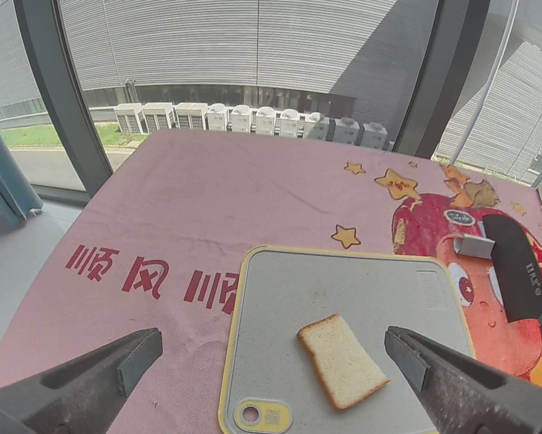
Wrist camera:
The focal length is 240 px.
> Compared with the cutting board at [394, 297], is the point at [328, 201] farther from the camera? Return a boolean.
True
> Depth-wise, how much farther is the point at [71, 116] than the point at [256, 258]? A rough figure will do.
About 0.59 m further away.
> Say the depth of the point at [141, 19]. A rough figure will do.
Its depth is about 0.62 m.
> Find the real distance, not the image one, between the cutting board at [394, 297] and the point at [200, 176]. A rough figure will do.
The distance is about 0.32 m.
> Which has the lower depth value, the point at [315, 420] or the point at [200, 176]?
It's the point at [315, 420].
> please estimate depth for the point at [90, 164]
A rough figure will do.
Looks like 1.04 m.
